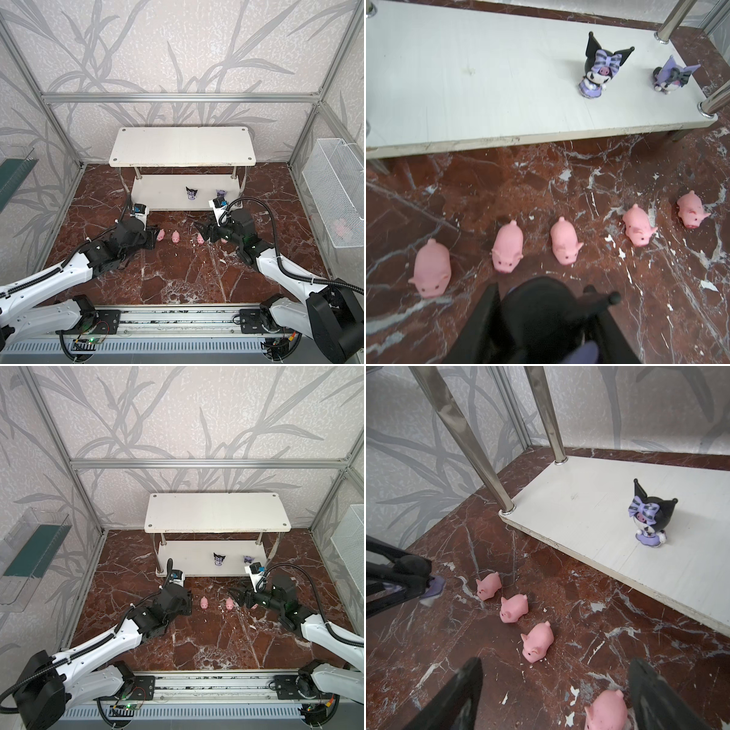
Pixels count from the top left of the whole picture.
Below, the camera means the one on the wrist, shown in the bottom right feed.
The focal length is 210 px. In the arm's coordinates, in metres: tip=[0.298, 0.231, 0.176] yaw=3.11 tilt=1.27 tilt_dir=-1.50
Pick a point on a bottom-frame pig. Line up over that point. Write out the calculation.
Bottom-frame pig: pixel (608, 711)
Where the gripper would land: (601, 717)
Gap right in the picture ≈ 0.007 m
Gap up in the picture ≈ 0.004 m
Picture right, in the arm's axes = (cos(yaw), sin(yaw)) = (cos(3.11), sin(3.11)) = (-1.000, 0.032)
Picture up, in the arm's axes = (-sin(yaw), cos(yaw)) = (-0.032, -1.000)
Move = gap right × picture right + gap up × picture up = 0.007 × (-1.000, 0.032) + 0.004 × (-0.032, -1.000) = (-0.007, -0.004) m
New position = tip + move = (0.298, 0.231) + (-0.007, -0.004) = (0.291, 0.227) m
Length of the move = √((-0.007)² + (-0.004)²) = 0.008 m
Already lined up (within 0.02 m)? 0.008 < 0.02, so yes
